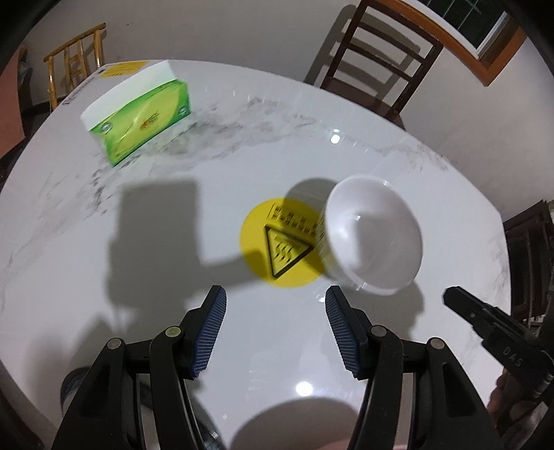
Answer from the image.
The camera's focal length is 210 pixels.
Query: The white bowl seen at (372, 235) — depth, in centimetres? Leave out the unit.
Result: 23.8
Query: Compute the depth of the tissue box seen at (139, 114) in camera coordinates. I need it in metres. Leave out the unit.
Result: 0.183
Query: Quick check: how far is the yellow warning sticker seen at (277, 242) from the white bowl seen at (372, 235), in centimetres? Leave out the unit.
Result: 11.7
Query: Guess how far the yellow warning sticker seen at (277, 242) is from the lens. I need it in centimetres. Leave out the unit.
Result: 21.7
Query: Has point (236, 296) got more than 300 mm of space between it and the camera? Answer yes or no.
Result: no
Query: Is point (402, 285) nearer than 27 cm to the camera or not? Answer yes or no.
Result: yes
